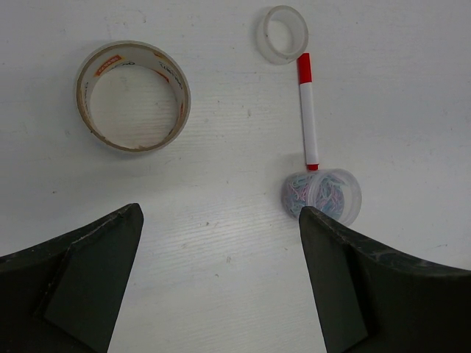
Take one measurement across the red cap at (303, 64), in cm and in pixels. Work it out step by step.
Actual size ~ 3.1 cm
Opposite edges: (302, 53), (306, 82)
Apparent size = sqrt((306 - 302)**2 + (82 - 53)**2) = 29 px
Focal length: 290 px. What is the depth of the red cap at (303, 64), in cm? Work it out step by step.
Distance = focal length * actual size / apparent size = 290 * 3.1 / 29 = 31.0 cm
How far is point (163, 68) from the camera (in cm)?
24.2
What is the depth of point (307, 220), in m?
0.137
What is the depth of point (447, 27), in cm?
36.6
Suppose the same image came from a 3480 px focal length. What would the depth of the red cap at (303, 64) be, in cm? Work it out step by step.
Distance = focal length * actual size / apparent size = 3480 * 3.1 / 29 = 372.0 cm
